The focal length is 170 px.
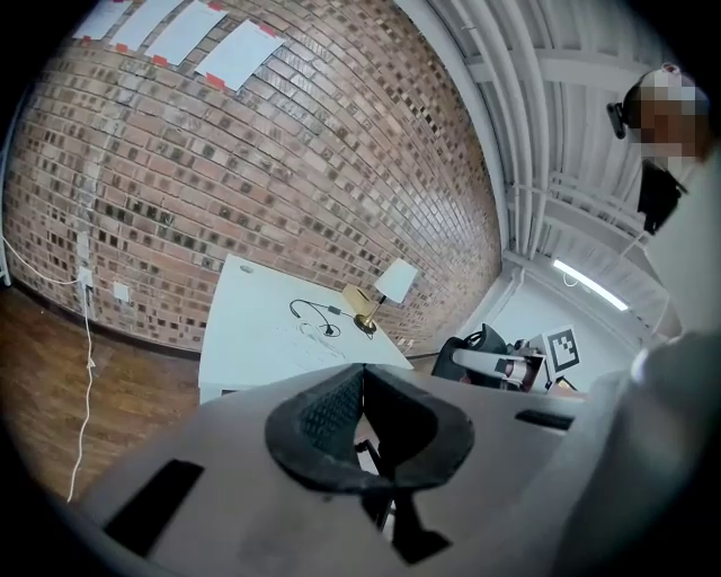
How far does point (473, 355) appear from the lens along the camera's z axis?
7.77 inches

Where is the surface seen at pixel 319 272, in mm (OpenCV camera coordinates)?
(-231, -57, 930)

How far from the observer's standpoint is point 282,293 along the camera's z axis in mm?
657

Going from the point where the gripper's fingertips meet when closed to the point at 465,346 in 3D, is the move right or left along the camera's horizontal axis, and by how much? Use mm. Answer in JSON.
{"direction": "right", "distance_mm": 470}

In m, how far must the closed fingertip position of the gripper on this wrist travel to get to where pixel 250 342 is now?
0.39

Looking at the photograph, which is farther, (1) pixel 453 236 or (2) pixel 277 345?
(1) pixel 453 236

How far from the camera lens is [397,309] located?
5.032 feet

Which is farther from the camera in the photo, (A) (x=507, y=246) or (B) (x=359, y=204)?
(A) (x=507, y=246)

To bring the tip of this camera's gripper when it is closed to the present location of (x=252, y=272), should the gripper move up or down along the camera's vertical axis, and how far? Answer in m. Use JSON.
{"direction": "up", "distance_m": 0.096}

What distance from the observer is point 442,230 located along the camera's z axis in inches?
51.03

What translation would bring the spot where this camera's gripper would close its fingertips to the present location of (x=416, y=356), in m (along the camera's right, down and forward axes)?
(0.906, 1.177, 2.489)

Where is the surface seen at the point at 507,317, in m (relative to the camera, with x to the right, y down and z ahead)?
(2.777, 0.664, 2.601)

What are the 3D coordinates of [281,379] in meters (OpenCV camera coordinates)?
(-0.182, 0.221, 0.336)

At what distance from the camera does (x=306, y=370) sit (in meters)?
0.40

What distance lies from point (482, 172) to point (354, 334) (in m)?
1.76

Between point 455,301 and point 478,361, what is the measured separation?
94.74 inches

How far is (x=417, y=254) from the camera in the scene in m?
1.28

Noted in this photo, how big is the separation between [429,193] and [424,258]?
524 mm

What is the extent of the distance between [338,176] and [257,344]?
29.50 inches

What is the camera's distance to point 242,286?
0.53 metres

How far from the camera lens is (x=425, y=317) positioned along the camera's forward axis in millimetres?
1950

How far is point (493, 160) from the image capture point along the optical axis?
1186 mm

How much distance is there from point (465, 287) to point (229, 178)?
270.1 centimetres

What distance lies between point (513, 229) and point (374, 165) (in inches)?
113.69

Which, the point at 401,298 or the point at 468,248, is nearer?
the point at 401,298

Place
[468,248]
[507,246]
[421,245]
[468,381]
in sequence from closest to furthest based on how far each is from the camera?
[468,381] → [421,245] → [468,248] → [507,246]

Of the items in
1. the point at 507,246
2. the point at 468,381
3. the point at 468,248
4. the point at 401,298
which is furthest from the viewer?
the point at 507,246
